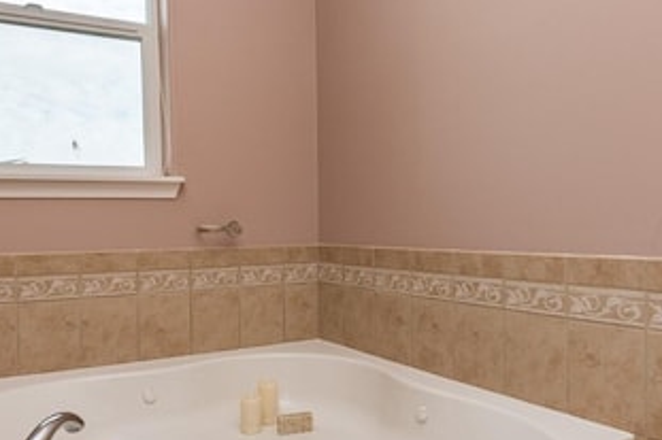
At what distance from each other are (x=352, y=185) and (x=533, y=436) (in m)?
1.11

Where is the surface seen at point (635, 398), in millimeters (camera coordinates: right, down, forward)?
(686, 408, 1387)

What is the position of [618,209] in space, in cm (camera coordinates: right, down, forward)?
(66, -2, 144)

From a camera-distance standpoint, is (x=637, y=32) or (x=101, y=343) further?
(x=101, y=343)

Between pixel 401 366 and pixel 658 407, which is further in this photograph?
pixel 401 366

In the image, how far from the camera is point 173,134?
2098 mm

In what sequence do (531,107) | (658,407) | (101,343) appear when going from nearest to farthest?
(658,407)
(531,107)
(101,343)

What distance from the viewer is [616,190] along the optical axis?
144cm

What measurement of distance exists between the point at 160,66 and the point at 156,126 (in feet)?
0.70

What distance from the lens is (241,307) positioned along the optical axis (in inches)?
87.6

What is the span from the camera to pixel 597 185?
1480mm

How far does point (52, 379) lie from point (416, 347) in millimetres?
1167

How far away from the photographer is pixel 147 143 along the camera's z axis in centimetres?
211

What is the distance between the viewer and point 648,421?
4.47 ft

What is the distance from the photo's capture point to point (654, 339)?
1.36m

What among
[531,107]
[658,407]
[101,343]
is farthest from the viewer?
[101,343]

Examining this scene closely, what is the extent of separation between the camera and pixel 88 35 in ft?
6.62

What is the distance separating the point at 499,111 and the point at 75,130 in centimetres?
137

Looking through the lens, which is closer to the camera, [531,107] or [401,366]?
[531,107]

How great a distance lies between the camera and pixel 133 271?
2012 mm

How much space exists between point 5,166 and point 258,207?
893 mm

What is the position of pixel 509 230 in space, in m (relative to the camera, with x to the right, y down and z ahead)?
(0.49, 0.03, 1.68)

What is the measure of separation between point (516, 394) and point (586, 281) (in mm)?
380
